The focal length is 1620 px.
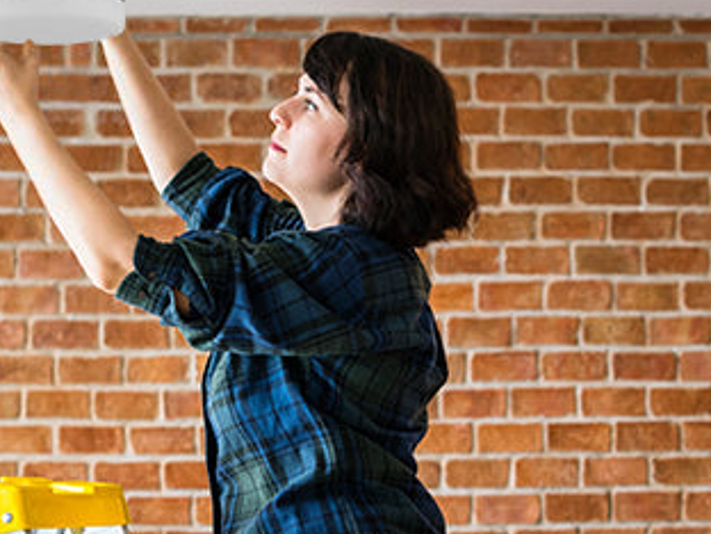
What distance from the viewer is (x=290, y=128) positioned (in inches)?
72.0

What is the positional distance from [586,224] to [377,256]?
180 centimetres

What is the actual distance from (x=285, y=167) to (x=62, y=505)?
504 millimetres

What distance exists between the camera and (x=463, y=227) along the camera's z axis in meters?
1.85

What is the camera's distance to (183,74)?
11.1 feet

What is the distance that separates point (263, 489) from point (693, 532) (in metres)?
1.94

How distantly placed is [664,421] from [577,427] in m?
0.19

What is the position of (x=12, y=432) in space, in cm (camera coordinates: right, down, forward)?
(-71, 34, 330)

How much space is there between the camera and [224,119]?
11.1 feet

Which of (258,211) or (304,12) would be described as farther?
(304,12)

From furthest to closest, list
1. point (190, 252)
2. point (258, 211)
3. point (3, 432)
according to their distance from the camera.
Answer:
point (3, 432), point (258, 211), point (190, 252)

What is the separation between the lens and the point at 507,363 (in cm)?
342

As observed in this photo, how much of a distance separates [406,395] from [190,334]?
29 centimetres

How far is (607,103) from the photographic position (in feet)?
11.4

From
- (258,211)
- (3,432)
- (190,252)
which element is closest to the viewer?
(190,252)

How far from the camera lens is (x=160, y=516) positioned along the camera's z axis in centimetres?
332

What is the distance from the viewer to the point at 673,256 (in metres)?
3.47

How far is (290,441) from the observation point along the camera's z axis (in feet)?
5.55

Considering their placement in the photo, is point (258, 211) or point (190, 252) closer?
point (190, 252)

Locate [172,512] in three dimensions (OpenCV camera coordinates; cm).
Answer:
(-38, 51, 332)

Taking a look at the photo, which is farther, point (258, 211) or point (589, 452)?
point (589, 452)

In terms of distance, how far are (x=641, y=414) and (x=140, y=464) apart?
1058 mm

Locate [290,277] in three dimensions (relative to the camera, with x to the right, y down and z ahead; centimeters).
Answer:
(-7, 1, 163)
